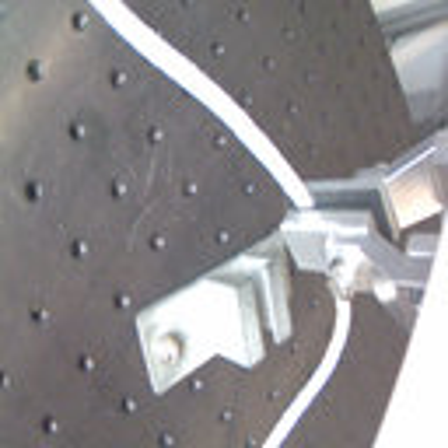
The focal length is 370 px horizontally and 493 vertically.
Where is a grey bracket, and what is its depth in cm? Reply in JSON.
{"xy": [225, 313], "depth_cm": 16.5}
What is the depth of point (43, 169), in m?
0.135
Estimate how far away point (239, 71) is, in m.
0.194
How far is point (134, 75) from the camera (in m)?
0.158
